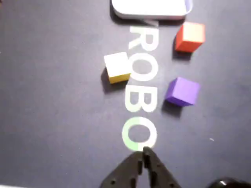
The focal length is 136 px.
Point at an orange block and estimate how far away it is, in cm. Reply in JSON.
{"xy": [190, 36], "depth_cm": 17.1}
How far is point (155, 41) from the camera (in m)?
0.19
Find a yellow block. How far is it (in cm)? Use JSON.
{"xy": [116, 67], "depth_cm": 15.2}
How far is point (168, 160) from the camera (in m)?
0.17
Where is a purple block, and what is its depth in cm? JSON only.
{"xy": [182, 91], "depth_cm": 15.8}
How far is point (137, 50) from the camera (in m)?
0.18
